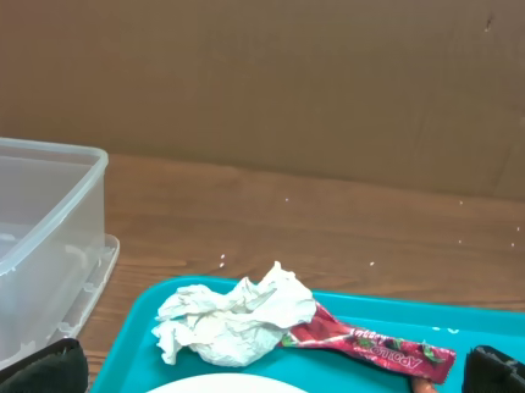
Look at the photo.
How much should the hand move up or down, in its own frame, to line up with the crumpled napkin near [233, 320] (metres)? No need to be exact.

In the tool frame, the vertical correction needed to align with the crumpled napkin near [233, 320] is 0.11 m down.

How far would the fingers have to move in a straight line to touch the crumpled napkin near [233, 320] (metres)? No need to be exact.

Approximately 0.19 m.

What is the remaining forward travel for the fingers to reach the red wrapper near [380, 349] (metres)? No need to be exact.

Looks like 0.15 m.

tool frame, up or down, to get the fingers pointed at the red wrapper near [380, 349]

In the tool frame, the vertical direction toward the red wrapper near [380, 349] is down.

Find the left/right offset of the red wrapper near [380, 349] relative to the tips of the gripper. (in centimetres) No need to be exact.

Roughly 8 cm right for the red wrapper near [380, 349].

